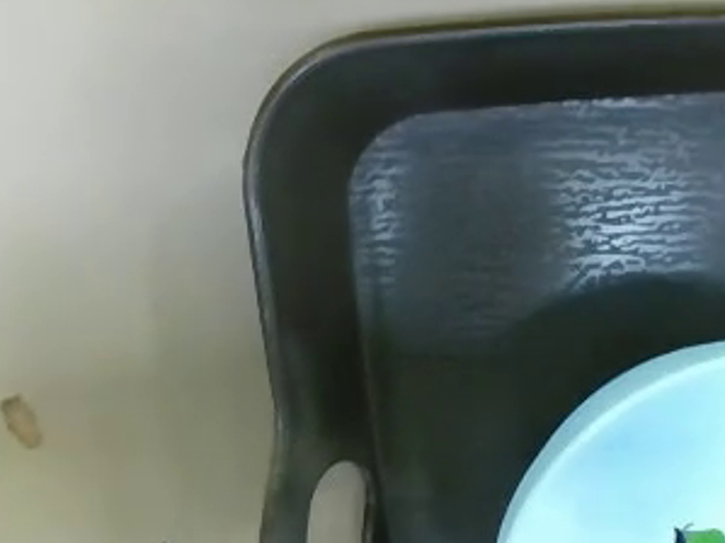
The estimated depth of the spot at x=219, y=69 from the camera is 21 cm.
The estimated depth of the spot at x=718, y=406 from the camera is 17 cm.
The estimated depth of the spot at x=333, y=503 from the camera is 22 cm.
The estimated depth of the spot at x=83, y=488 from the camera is 24 cm.
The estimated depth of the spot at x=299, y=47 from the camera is 21 cm.
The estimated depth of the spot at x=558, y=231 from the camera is 21 cm.
